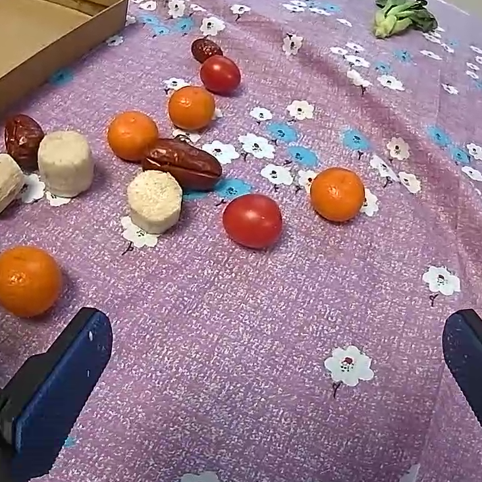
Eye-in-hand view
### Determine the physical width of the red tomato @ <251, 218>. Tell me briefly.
Something like 0.032 m.

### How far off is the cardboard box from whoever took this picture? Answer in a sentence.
It's roughly 0.333 m from the lens.

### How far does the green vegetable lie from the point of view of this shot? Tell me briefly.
Around 0.475 m.

